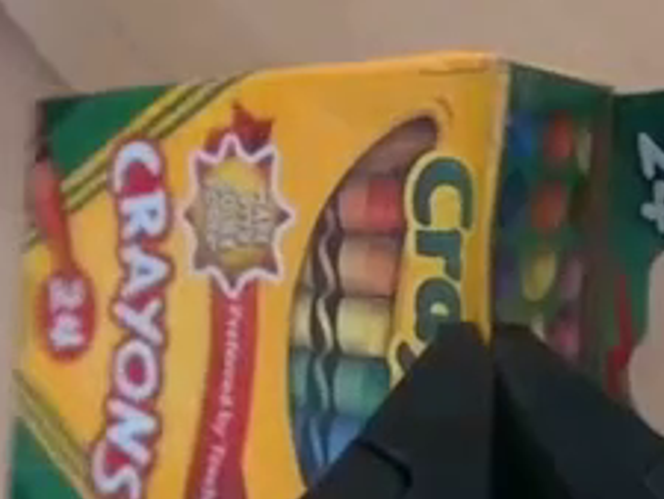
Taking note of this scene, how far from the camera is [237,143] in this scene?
13.7cm

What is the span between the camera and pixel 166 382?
0.469 feet

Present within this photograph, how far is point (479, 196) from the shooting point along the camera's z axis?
0.115m

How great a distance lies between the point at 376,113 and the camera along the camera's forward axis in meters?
0.124

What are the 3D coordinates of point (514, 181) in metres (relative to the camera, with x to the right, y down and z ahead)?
(0.023, -0.009, 0.119)

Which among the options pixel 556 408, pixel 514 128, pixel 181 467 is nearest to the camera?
pixel 556 408

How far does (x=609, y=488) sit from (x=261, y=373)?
0.235 ft

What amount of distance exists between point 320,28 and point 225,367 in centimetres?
10.8

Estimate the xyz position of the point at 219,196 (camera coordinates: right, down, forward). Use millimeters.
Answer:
(-16, -8, 139)

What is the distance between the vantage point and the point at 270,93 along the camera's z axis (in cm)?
13.4

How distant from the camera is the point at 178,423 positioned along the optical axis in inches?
5.54

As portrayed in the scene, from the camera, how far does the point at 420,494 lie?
0.067 meters

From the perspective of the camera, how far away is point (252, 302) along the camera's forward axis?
13.4cm

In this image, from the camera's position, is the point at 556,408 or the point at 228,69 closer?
the point at 556,408

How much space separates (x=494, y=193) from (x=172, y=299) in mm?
53

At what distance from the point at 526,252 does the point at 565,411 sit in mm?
44

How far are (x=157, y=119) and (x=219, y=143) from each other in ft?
0.044

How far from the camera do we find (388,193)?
122 millimetres

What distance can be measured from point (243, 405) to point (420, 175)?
41 millimetres

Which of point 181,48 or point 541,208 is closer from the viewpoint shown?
point 541,208

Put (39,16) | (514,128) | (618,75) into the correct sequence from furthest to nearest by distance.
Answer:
1. (39,16)
2. (618,75)
3. (514,128)

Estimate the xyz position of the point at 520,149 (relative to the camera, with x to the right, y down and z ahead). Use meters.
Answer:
(0.024, -0.013, 0.120)

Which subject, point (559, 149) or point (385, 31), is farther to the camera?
point (385, 31)
